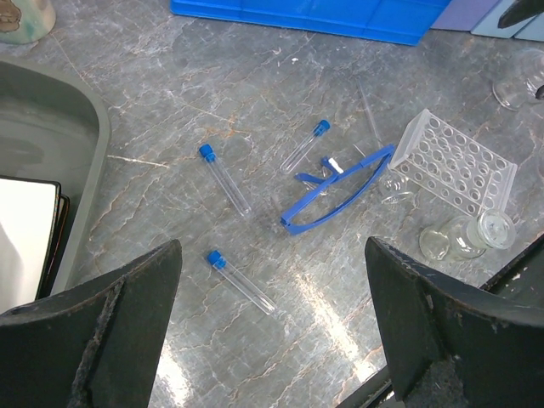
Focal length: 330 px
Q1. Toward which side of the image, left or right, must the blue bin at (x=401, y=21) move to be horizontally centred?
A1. left

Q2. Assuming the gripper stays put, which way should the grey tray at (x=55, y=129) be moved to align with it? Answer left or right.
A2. right

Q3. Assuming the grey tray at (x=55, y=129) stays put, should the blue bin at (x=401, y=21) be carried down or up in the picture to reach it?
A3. down

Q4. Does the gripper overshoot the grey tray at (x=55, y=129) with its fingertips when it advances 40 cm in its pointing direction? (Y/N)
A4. Y

